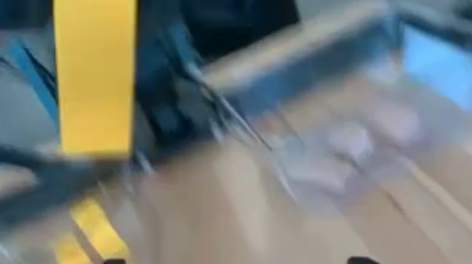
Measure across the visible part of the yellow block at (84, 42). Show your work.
Actual size ~ 2.8 cm
Edges: (56, 42), (134, 42)
Size in pixels = 134 - 56 = 78 px
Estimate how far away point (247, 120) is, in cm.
66.7
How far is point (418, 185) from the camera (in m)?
0.469
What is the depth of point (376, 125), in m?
0.516
